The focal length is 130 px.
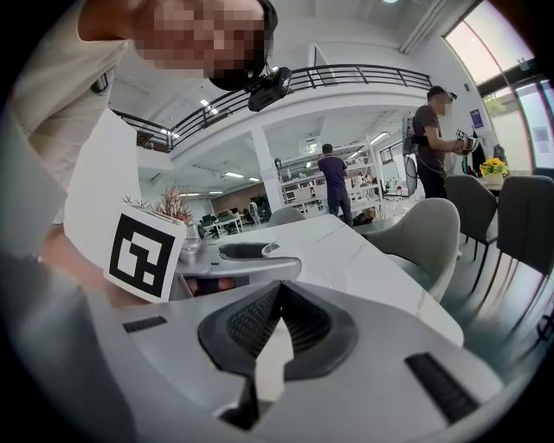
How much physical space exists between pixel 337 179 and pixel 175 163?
3.79 metres

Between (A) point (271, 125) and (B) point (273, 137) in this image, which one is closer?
(A) point (271, 125)

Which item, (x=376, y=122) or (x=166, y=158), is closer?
(x=166, y=158)

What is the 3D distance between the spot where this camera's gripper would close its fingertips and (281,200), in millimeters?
2519

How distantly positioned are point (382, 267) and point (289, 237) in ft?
1.11

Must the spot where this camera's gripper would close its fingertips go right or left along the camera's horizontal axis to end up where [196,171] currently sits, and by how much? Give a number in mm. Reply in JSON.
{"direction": "left", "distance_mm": 2918}

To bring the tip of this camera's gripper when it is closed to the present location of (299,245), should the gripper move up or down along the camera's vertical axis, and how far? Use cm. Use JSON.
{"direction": "down", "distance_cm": 3.9}

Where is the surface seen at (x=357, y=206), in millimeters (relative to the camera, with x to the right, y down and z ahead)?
(1725, -229, 2635)

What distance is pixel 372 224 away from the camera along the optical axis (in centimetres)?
239.6

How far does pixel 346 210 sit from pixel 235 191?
5727 millimetres

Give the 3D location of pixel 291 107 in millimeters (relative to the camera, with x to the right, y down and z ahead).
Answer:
(221, -2173, 2142)

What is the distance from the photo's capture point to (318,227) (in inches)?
20.59

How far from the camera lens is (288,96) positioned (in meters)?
2.03

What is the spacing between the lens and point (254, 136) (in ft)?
7.73

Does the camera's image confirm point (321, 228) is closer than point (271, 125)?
Yes

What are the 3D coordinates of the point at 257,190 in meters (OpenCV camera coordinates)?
(-1.138, -1.308, 6.420)

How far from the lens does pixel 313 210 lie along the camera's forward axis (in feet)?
10.07

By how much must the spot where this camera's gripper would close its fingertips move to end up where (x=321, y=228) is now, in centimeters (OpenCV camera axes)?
(17.1, -0.5, 39.3)

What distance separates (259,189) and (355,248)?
20.943 feet

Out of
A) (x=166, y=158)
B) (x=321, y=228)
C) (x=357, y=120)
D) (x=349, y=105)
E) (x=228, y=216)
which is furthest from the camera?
(x=228, y=216)

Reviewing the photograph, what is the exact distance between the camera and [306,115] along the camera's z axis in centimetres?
221.3

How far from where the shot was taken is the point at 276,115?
221.2cm

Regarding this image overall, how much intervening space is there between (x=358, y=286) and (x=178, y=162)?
156.42 inches

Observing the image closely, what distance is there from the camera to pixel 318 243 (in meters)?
0.38

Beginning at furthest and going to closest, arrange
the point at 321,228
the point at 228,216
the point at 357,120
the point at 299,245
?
the point at 228,216 → the point at 357,120 → the point at 321,228 → the point at 299,245

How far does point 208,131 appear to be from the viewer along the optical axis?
2358 mm

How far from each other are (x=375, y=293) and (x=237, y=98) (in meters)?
4.00
